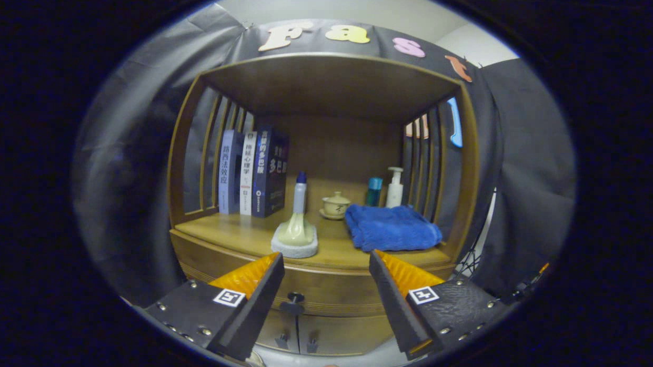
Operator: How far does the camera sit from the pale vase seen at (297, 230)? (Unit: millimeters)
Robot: 254 millimeters
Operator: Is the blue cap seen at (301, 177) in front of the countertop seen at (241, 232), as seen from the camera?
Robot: No
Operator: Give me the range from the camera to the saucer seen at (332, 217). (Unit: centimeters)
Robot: 46.5 centimeters
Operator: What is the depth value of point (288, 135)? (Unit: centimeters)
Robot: 56.4 centimeters
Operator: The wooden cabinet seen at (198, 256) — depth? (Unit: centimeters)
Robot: 22.2 centimeters
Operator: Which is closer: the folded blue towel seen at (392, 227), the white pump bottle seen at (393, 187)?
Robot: The folded blue towel
